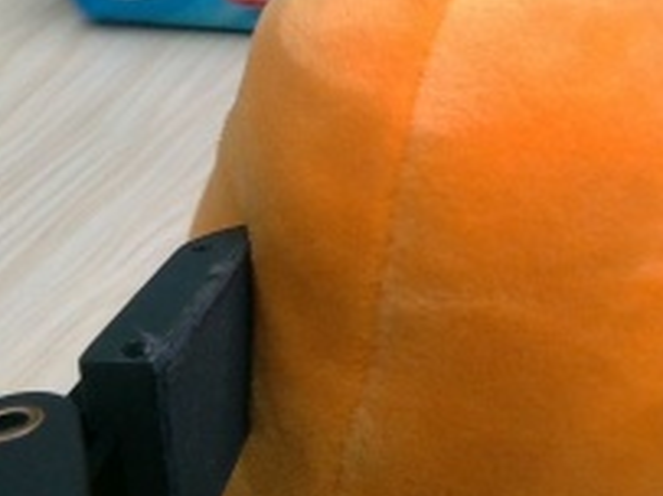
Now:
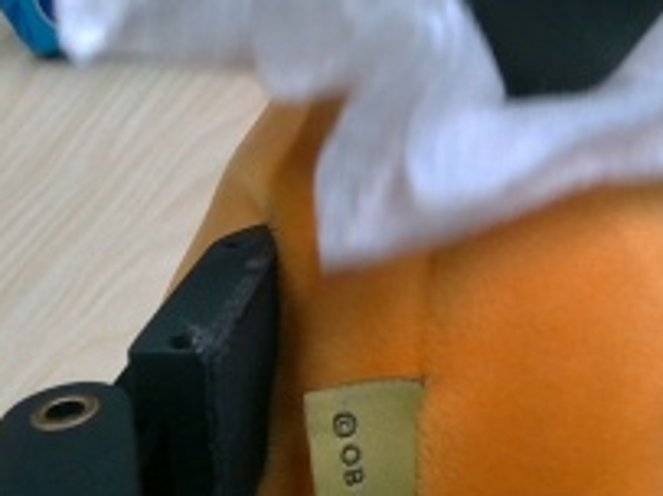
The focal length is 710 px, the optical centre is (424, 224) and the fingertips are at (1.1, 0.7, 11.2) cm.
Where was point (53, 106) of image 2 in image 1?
[102, 68]
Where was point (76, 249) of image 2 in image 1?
[115, 205]
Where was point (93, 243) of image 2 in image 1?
[132, 200]
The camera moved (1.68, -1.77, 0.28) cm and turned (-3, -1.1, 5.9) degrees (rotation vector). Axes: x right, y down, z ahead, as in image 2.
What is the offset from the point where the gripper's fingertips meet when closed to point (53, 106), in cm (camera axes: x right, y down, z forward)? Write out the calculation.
Match in image 1: (102, 68)
Lens distortion: small
Without the rotation = (102, 68) rotated by (3, 1.1, -5.9) degrees = (98, 64)
Shift in x = 98 - 53 = 45 px
Pixels from centre = 98 - 424 = -326 px
Depth = (focal length * move right - pixels from centre * move ahead) / shift = (710 * 1.68 - (-326) * 0.28) / 45 = (1192.8 - (-91.28)) / 45 = 1284.08 / 45 = 28.5 cm
Right of the camera: about -15.1 cm
Down from the camera: about -4.8 cm
From the fingertips = (right, down, depth) - fingertips = (-15.1, -4.8, 28.5) - (1.1, 0.7, 11.2) = (-16.2, -5.5, 17.3) cm
Between the fingers? no
